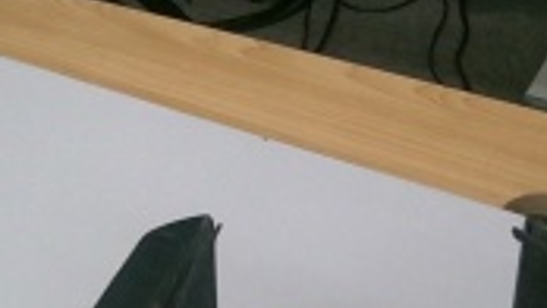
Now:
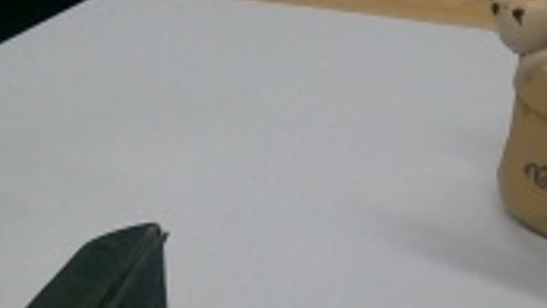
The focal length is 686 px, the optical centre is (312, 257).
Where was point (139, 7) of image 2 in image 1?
out of view
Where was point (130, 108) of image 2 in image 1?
out of view
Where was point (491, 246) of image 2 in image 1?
out of view
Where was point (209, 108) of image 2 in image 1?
out of view
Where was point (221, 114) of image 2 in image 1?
out of view
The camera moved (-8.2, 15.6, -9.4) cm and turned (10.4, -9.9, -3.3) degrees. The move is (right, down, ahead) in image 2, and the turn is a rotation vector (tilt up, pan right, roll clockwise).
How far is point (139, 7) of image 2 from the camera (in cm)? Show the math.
Match in image 1: out of view, so can't triangulate
Depth by eye ≈ 61.2 cm
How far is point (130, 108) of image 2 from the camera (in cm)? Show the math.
Match in image 1: out of view, so can't triangulate
Depth by eye ≈ 46.1 cm
